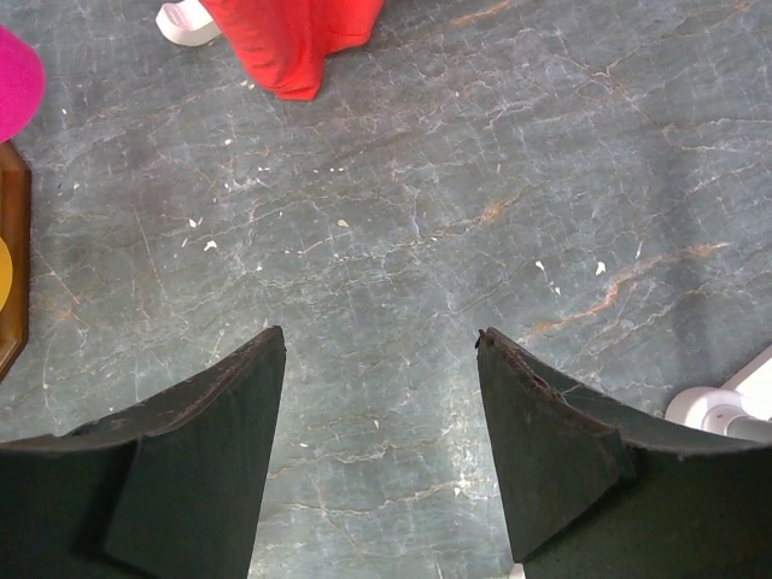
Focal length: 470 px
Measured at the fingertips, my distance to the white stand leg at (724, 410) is 11.7 in.
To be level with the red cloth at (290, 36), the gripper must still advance 10.5 in.
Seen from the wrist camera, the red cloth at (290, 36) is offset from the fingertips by 2.5 in to the left.
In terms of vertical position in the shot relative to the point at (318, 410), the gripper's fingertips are further up.
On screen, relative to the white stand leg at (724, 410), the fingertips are higher.
